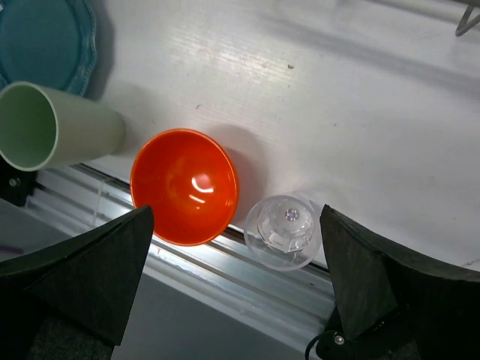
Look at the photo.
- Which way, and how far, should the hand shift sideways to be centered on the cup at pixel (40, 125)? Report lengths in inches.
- left 8.2 in
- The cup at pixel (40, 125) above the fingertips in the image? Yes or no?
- yes
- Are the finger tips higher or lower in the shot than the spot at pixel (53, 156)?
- lower
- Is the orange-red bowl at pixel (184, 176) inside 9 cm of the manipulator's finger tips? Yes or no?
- no
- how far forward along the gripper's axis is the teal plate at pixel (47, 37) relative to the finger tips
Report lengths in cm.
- 27.9 cm
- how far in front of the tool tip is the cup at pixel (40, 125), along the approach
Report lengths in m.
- 0.152 m
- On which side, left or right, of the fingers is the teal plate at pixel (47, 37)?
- left
